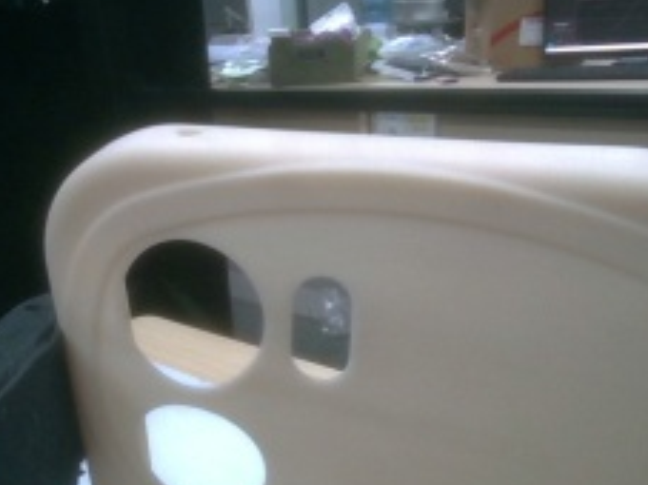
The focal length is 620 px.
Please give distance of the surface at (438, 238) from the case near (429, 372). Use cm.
Roughly 1.6 cm.
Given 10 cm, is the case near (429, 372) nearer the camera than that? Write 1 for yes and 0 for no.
1
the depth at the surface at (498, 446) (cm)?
Roughly 7.4 cm from the viewpoint.
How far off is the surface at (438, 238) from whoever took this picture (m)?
It's about 0.068 m away.
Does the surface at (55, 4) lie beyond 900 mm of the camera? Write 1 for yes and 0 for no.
1
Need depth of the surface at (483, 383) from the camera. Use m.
Close to 0.072 m.
